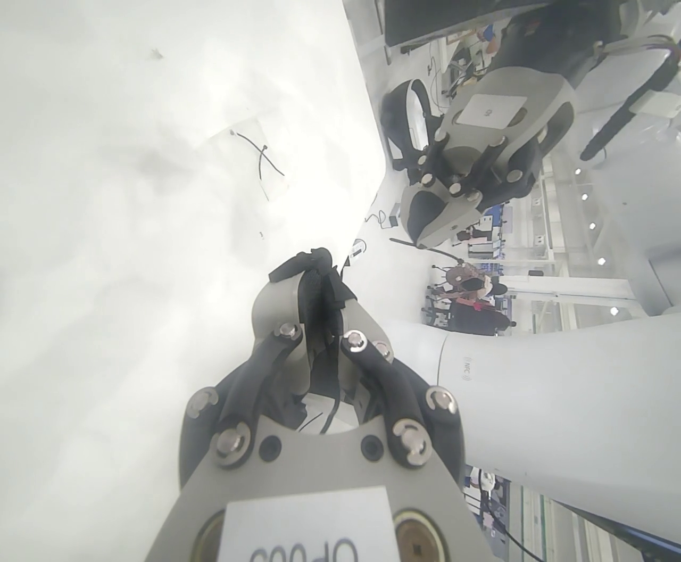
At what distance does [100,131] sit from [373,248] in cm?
224.1

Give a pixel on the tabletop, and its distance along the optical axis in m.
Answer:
[106, 214], 0.213 m

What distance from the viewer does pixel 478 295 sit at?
12.807ft

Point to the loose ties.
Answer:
(264, 158)

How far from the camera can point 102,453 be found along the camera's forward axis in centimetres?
21.8

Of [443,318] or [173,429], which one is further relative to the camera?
[443,318]

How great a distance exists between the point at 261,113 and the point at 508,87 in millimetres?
309

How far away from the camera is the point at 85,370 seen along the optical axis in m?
0.207

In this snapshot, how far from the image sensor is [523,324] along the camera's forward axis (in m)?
4.465

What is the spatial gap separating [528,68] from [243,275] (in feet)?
1.076

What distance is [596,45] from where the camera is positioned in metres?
0.133

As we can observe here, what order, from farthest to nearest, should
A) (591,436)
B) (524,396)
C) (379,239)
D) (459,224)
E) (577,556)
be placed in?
(577,556)
(379,239)
(524,396)
(591,436)
(459,224)

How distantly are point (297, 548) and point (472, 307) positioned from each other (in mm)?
4168

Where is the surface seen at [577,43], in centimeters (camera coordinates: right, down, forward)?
(14.0, -13.2, 13.2)

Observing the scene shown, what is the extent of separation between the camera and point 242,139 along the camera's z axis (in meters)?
0.321

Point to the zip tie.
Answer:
(407, 245)

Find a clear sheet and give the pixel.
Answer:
(223, 142)

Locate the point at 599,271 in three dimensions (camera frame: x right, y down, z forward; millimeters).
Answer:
(4780, -145, 4166)

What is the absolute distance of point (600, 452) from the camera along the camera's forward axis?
25.8 cm

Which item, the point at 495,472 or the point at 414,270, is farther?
the point at 414,270

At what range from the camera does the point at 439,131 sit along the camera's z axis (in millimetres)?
183
